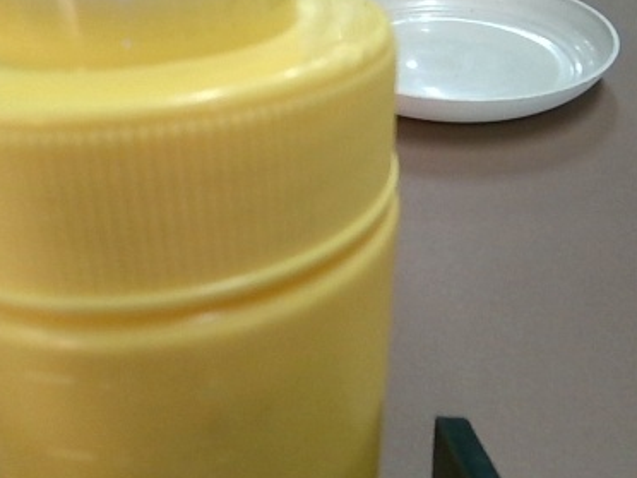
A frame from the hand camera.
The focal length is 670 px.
[INFO] the cream-white plate seen at <492, 48> L/R of the jaws: right
[INFO] in-plane offset from the gripper's centerline to the yellow squeeze bottle: left: 1 centimetre, up: 7 centimetres
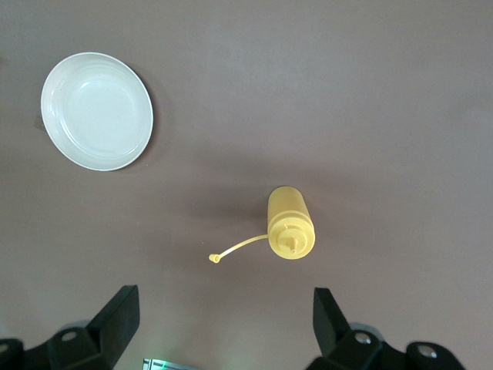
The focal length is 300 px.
[INFO] the yellow squeeze bottle L/R of the jaws: right
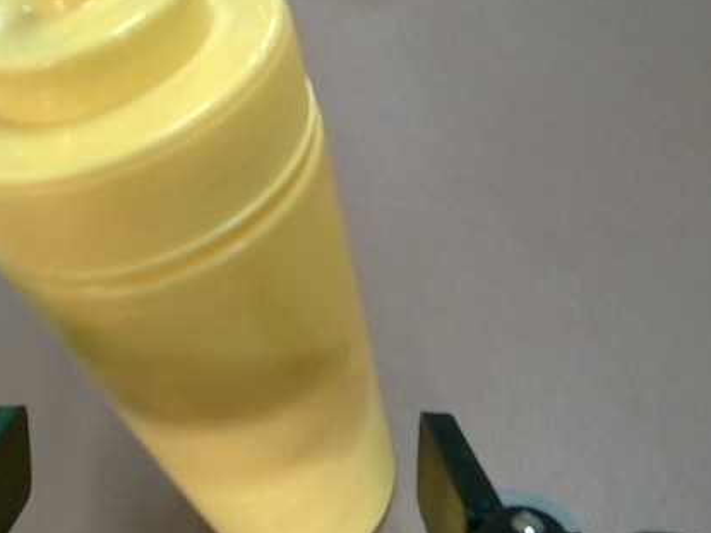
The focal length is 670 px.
[INFO] the yellow squeeze bottle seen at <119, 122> L/R of the jaws: left
